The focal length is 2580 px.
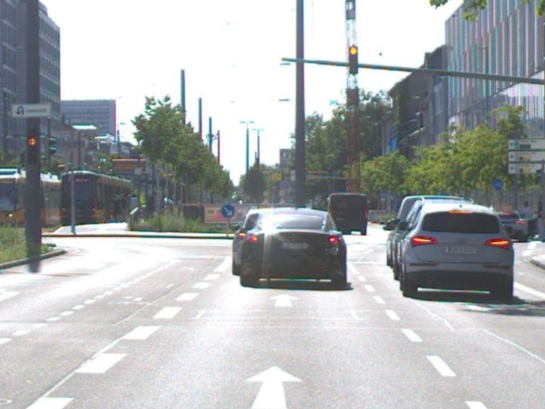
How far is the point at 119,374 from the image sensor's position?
2143 centimetres

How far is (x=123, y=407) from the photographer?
1820 centimetres

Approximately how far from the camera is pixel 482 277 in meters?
43.6

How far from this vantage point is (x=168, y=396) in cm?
1914

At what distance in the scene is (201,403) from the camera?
1840 cm
